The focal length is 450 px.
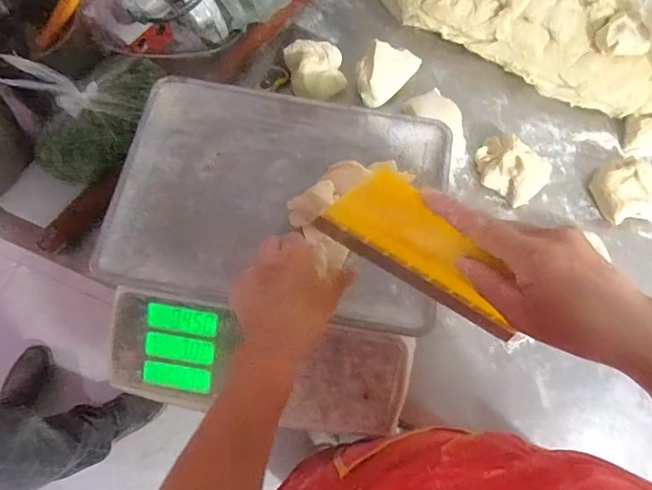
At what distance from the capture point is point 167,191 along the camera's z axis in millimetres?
480

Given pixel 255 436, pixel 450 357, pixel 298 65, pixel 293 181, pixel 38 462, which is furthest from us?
pixel 38 462

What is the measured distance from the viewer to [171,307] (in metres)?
0.472

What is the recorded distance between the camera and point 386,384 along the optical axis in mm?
465

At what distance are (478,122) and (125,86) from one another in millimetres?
473

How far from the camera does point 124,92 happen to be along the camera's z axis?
0.564 metres

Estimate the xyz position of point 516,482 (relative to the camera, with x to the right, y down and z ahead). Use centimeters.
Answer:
(10.7, 13.4, 25.6)

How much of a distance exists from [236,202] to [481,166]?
33.6 cm

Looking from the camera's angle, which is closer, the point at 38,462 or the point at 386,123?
the point at 386,123

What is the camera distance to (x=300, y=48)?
0.620 meters

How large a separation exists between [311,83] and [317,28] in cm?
12.5

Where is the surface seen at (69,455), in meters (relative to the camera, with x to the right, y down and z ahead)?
(-0.498, 0.408, 0.881)

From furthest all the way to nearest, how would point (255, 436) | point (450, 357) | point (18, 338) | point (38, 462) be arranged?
1. point (18, 338)
2. point (38, 462)
3. point (450, 357)
4. point (255, 436)

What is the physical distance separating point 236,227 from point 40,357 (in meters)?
0.988

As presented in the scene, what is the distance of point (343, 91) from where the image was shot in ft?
2.139

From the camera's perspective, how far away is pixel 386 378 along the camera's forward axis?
1.520ft

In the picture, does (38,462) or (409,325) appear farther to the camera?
(38,462)

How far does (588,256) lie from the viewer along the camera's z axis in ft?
0.899

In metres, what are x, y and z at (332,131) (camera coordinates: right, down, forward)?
(0.007, -0.127, 0.507)

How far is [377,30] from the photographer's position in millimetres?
675

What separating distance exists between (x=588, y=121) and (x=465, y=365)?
15.70 inches

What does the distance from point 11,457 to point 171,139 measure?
591 millimetres

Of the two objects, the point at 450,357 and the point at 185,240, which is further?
the point at 450,357
